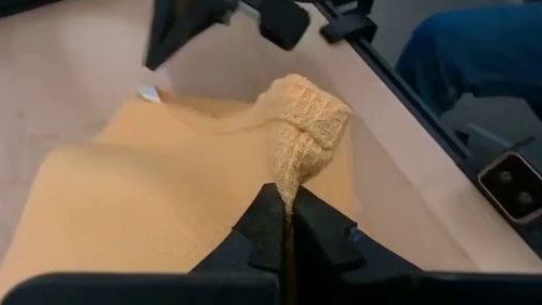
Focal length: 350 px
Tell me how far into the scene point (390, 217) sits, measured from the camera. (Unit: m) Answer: I'd estimate 0.275 meters.
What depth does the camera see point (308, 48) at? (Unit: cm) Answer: 36.9 centimeters from the camera.
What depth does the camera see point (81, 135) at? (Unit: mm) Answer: Its depth is about 306 millimeters.
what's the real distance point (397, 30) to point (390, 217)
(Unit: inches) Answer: Straight line: 58.4 inches.
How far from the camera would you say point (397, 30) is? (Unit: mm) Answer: It's 1557 millimeters away.
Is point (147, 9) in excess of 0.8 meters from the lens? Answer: No.
